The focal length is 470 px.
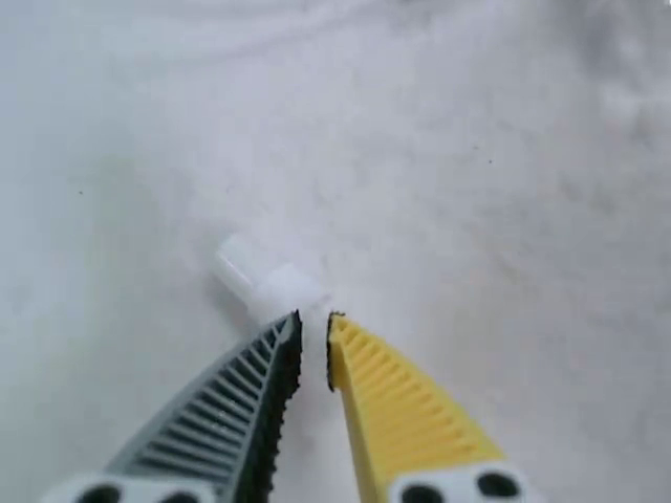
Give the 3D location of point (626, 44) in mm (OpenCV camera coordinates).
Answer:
(95, -68, 155)

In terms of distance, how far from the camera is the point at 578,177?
0.15 metres

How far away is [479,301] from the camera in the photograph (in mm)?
152

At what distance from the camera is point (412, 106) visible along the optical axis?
0.551ft

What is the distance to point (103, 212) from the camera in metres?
0.19

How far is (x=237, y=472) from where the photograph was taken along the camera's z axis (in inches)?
3.11

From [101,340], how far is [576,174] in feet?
0.58

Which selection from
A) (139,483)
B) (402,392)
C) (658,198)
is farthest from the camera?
(658,198)

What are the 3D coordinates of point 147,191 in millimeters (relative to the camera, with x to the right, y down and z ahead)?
(-74, -24, 186)

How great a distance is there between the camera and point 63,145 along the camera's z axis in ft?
0.65

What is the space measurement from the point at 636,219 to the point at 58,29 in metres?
0.24

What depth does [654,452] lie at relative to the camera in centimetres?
13.5

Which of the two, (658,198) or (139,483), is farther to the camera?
(658,198)

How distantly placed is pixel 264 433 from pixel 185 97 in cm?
14.4

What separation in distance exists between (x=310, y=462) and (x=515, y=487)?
0.309 ft

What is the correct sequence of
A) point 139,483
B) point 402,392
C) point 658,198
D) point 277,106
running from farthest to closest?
point 277,106, point 658,198, point 402,392, point 139,483

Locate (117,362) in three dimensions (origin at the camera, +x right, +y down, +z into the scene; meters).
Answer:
(-0.081, 0.040, 0.177)

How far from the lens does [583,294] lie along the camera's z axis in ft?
0.48

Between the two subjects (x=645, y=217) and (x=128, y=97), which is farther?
(x=128, y=97)

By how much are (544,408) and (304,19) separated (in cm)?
16.1

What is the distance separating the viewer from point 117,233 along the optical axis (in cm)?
18.6

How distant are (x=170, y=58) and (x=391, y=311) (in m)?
0.14

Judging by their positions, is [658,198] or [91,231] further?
[91,231]
